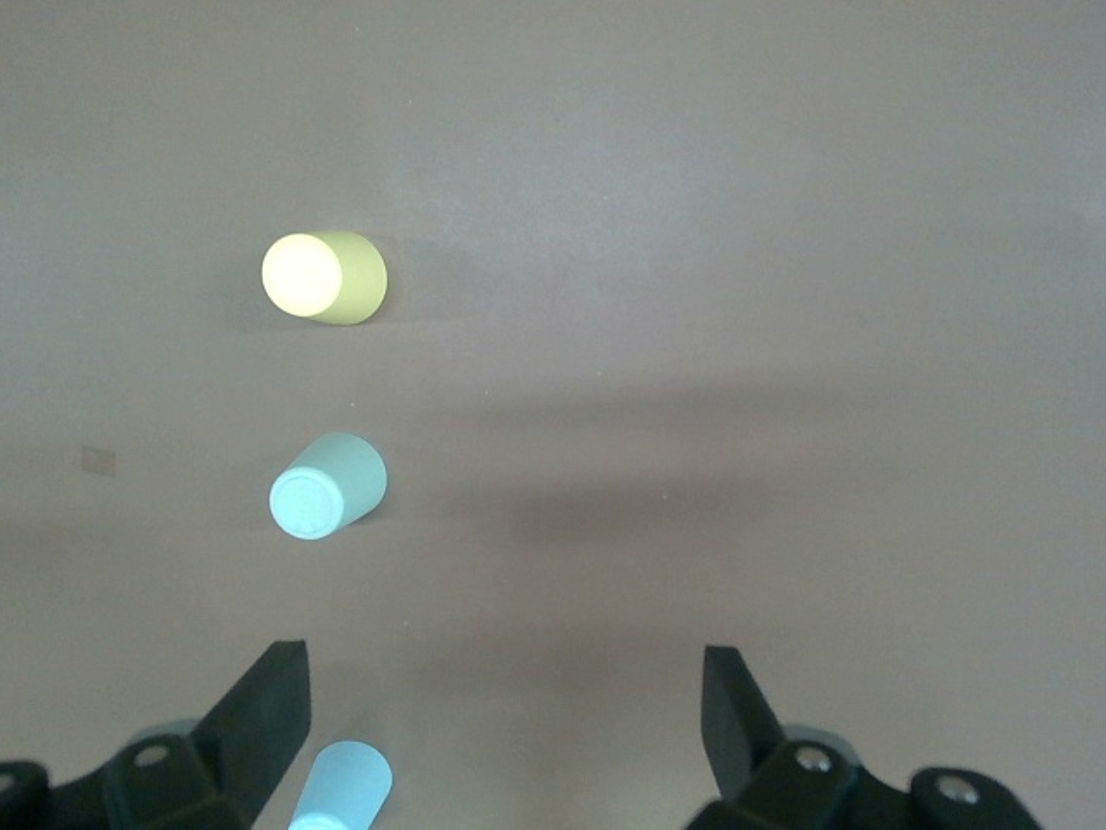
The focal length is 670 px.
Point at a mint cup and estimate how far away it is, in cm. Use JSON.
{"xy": [336, 479], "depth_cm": 49.3}
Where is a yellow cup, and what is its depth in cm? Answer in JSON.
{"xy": [329, 277], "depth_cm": 46.4}
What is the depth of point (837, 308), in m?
0.53
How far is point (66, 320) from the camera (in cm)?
56.0
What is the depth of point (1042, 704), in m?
0.58
